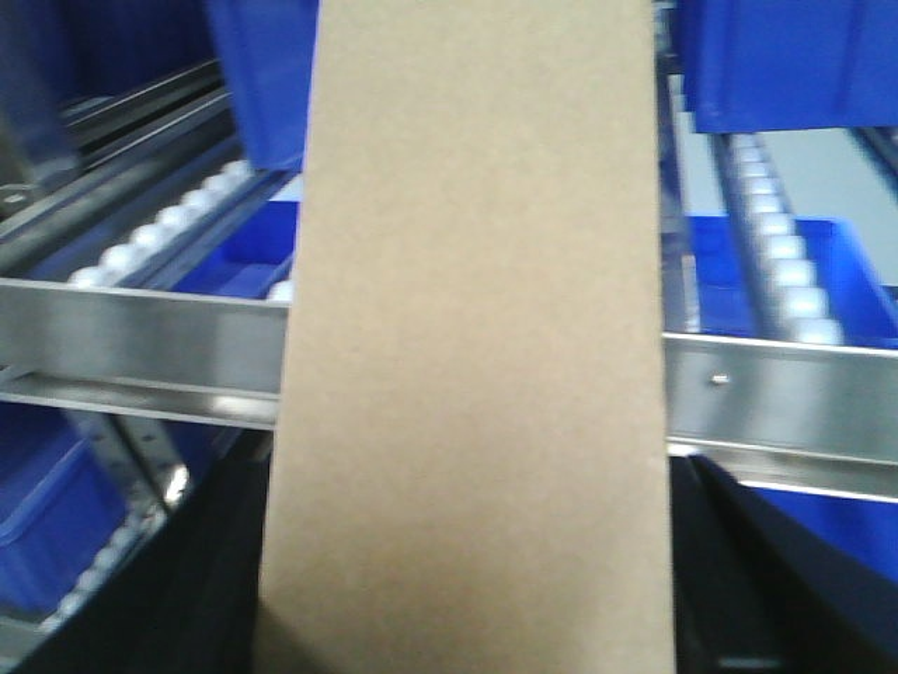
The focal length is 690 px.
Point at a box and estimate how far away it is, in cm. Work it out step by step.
Location: (472, 281)
Opposite edges: (288, 337), (661, 337)
Span in pixels = 661 - 288 = 373 px
Physical span ~ 5.0 cm
Depth = focal length * physical span / span in pixels = 690 * 5.0 / 373 = 9.2 cm
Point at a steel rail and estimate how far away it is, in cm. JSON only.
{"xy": [126, 343], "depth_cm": 48.7}
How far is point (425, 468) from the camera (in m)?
0.090
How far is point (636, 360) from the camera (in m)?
0.090
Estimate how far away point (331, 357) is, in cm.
9.4
